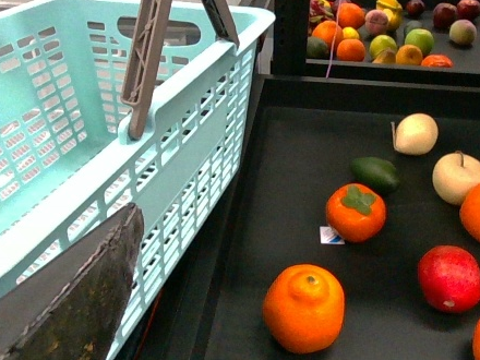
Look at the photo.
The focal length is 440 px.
The gap between the jaw tips and the orange at pixel (304, 299) is about 38.9 centimeters.
